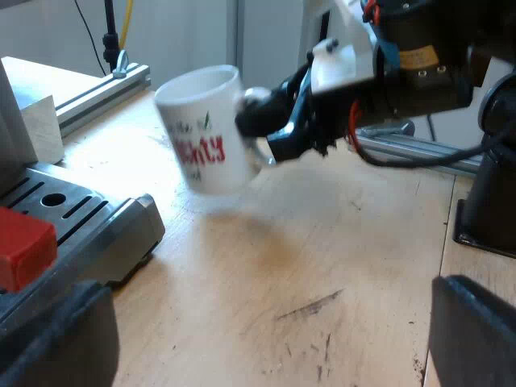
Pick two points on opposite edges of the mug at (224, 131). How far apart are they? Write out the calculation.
Physical span: about 12.1 cm
Endpoints: (201, 69), (245, 184)
Span in pixels = sqrt((245 - 201)^2 + (184 - 69)^2) = 123 px
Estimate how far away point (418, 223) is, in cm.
50.7
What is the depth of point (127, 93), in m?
0.707
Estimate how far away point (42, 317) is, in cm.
9.7
